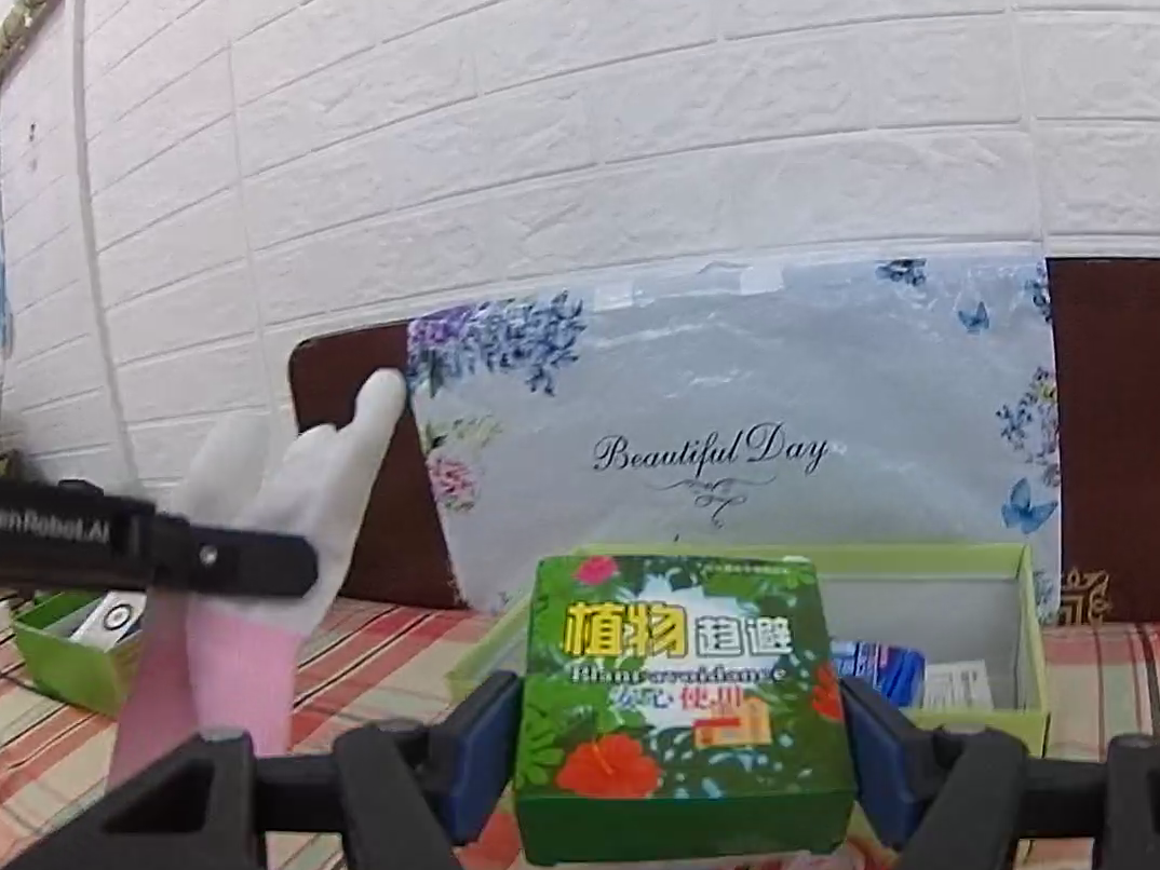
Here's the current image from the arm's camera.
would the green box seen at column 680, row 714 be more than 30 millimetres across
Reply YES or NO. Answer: YES
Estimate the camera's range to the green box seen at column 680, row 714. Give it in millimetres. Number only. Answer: 124
